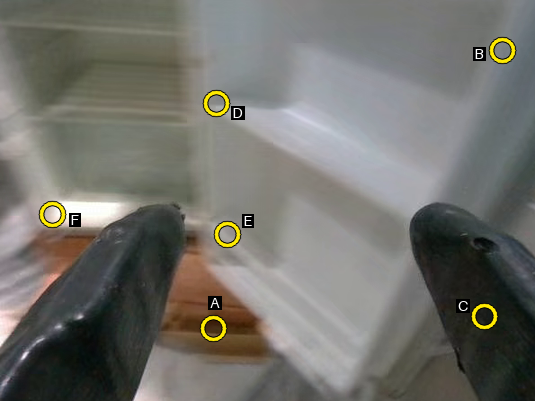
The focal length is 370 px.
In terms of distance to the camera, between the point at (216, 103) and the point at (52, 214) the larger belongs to the point at (52, 214).
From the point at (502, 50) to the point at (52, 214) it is 85 cm.
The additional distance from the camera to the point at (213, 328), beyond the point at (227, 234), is 25 cm.
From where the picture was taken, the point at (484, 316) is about 7 cm away.
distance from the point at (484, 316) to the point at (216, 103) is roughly 45 cm
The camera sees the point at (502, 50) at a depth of 25 cm.
